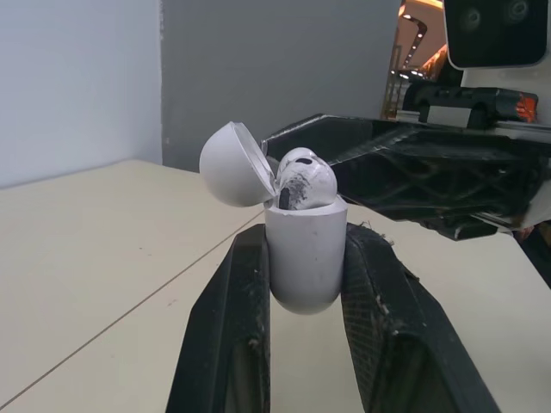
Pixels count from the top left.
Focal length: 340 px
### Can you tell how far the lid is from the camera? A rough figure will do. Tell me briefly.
8 cm, roughly.

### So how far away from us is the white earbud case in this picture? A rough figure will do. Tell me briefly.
I'd say 8 cm.

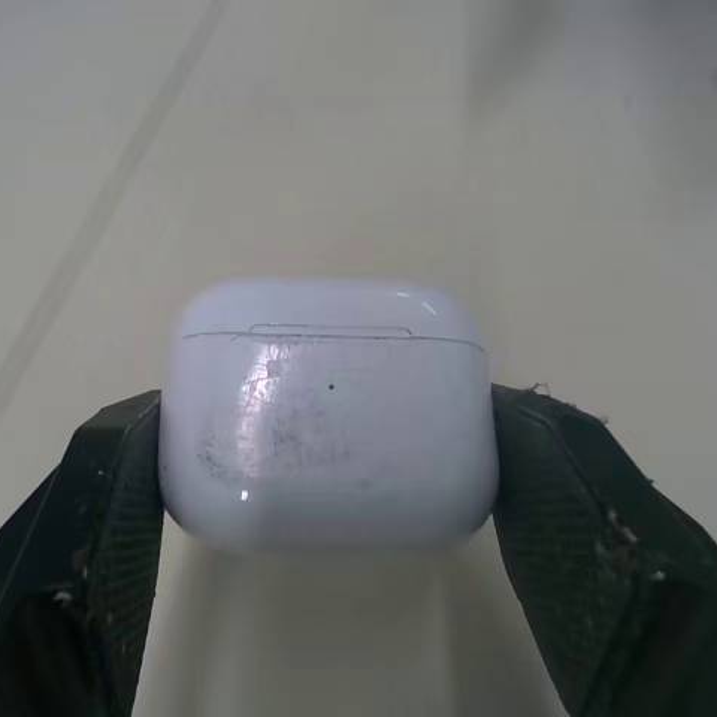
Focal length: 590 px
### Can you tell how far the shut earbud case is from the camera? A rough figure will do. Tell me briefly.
8 cm, roughly.

